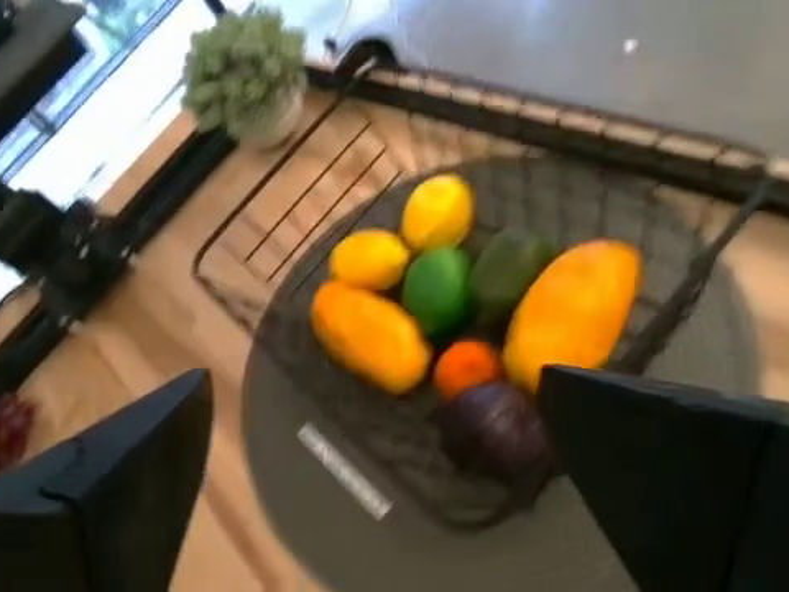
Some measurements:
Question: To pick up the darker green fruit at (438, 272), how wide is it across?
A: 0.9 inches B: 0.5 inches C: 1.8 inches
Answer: C

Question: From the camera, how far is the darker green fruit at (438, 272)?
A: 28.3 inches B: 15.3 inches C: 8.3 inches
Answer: B

